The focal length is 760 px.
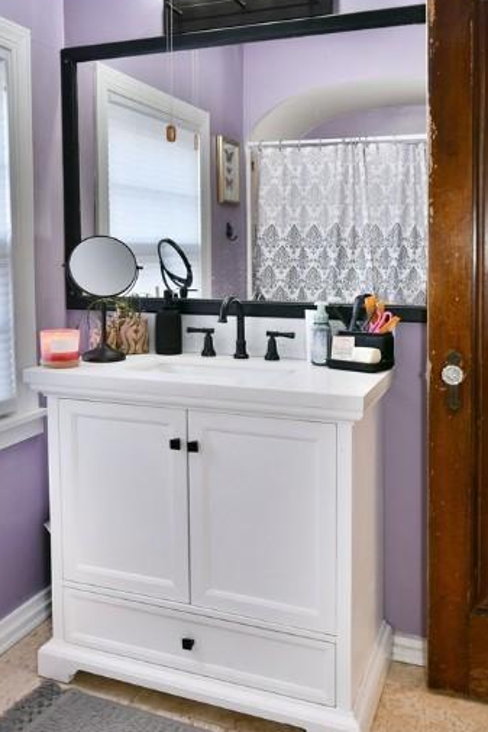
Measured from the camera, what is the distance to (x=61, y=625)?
2301 millimetres

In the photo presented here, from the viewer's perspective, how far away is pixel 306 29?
231cm

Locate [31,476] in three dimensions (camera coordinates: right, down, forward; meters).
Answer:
(-0.73, 0.38, 2.60)

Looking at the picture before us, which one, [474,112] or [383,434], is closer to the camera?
[474,112]

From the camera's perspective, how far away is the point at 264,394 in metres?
1.91

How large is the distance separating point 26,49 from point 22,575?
1758 millimetres

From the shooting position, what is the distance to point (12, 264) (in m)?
2.45

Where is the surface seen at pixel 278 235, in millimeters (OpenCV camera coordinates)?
(112, -424, 2434)

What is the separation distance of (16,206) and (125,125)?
1.62 feet

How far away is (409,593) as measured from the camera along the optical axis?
96.6 inches

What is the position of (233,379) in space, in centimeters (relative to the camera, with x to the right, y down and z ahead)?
(-3, 4, 206)

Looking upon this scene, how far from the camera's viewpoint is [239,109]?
2430mm

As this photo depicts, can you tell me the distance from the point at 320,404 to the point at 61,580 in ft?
3.31

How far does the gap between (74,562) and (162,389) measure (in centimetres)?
63

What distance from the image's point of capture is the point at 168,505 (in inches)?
83.1

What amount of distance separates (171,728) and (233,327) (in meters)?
1.19

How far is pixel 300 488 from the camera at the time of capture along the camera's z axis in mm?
1961

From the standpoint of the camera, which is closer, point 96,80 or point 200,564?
point 200,564

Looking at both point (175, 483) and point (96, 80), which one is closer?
point (175, 483)

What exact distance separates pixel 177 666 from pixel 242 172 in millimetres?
1504

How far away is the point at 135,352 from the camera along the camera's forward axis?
2566 millimetres
